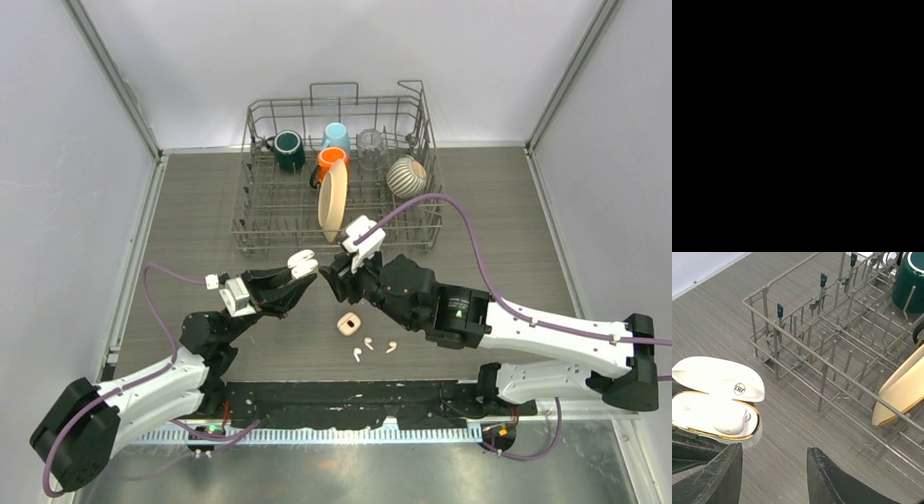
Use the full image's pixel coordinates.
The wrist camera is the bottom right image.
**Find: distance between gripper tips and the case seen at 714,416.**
approximately 1.5 inches

